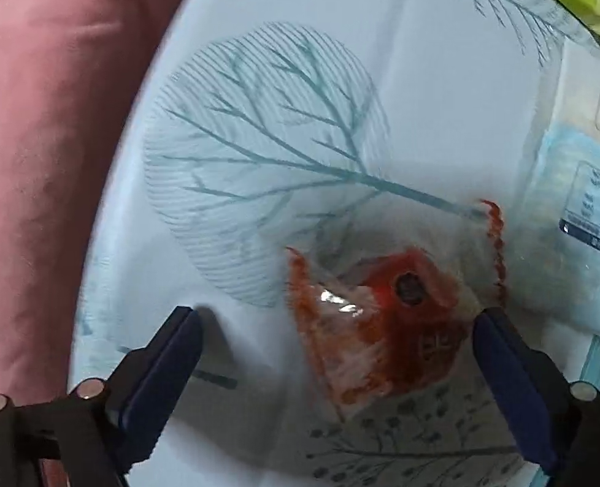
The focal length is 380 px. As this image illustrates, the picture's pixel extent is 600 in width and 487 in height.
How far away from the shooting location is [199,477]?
0.126 meters

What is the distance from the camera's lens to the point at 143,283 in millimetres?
121

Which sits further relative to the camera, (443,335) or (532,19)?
(532,19)

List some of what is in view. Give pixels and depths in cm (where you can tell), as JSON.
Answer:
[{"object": "small red snack packet", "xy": [390, 335], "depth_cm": 10.3}, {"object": "pink cushion", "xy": [5, 40]}]

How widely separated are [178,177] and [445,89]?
103 mm

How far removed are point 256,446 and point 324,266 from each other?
0.074 m

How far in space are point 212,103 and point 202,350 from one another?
3.27 inches

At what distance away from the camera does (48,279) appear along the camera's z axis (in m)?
0.271

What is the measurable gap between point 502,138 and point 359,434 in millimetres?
130

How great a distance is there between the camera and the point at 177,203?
12.0 cm

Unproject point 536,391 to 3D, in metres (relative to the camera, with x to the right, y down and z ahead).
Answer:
(0.052, 0.035, 0.068)

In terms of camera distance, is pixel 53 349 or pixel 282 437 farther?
pixel 53 349

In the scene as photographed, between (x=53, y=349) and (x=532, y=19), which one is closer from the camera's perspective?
(x=532, y=19)

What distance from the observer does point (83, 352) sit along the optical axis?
4.72 inches

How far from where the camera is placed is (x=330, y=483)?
5.21 inches

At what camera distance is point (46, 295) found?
10.74 inches

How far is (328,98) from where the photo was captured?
12.4cm

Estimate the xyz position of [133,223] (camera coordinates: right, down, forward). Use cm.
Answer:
(-5.6, -0.6, 11.9)
